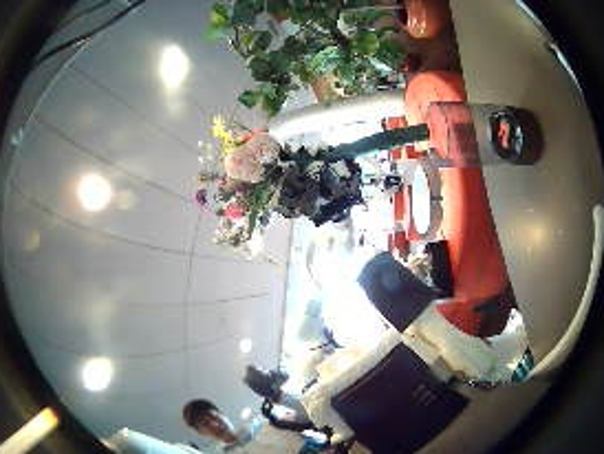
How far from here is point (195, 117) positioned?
4.695 ft

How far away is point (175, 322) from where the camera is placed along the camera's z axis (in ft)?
4.29

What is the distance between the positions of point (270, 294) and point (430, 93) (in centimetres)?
346.4

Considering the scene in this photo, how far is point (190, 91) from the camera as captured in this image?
50.39 inches

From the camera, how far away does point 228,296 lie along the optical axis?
2.00m

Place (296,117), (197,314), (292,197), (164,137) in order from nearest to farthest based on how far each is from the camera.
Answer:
(292,197) → (164,137) → (197,314) → (296,117)

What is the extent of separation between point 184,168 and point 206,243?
86.0 cm

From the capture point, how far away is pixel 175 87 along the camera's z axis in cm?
109.2

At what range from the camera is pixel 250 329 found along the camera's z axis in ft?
7.54

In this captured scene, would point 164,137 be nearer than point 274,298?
Yes

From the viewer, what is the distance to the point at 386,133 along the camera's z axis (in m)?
0.25

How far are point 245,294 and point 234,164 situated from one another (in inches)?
93.81

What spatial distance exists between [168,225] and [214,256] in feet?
2.22

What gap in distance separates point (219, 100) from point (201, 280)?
91.01 inches

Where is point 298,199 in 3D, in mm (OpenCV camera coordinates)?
(-5, -45, 269)

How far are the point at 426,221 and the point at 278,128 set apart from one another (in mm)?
3020

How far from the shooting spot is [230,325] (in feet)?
6.49

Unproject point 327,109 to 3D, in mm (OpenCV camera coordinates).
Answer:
(466, -2081, 2491)

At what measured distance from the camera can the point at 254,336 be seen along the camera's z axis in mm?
2376

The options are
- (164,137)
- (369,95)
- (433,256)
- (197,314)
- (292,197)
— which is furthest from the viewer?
(369,95)

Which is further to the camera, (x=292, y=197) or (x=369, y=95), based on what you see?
(x=369, y=95)

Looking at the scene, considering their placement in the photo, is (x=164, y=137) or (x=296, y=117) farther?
(x=296, y=117)

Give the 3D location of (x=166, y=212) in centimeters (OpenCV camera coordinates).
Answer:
(-129.3, -10.3, 129.9)
